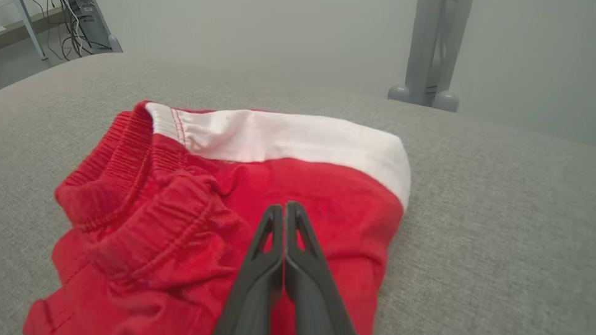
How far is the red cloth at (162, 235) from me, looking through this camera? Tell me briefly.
9.8 centimetres or so.
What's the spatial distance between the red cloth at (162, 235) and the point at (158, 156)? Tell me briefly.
About 4.8 centimetres apart.
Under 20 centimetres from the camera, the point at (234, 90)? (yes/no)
No.
